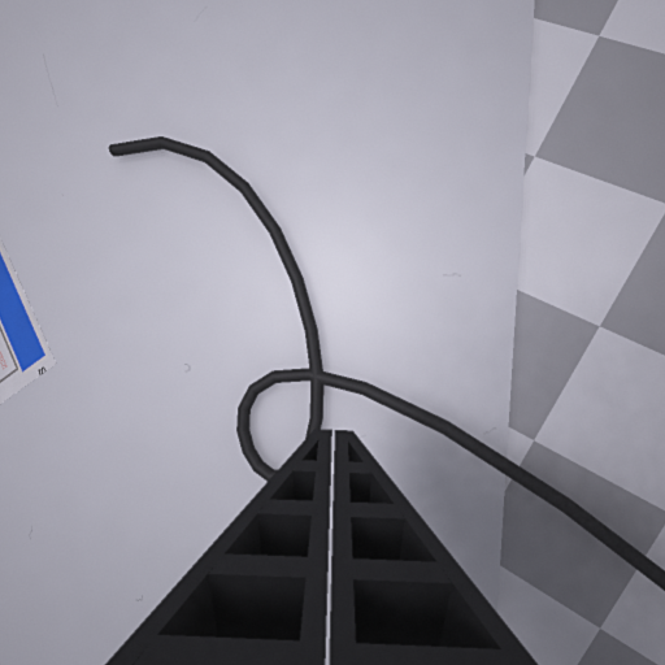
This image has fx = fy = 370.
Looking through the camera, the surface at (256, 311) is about 18 cm away.
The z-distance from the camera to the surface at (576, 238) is 15 cm.
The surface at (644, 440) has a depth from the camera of 14 cm.
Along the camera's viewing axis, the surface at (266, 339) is 18 cm out.
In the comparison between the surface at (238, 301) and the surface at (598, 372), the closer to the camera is the surface at (598, 372).
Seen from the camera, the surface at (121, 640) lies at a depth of 20 cm.
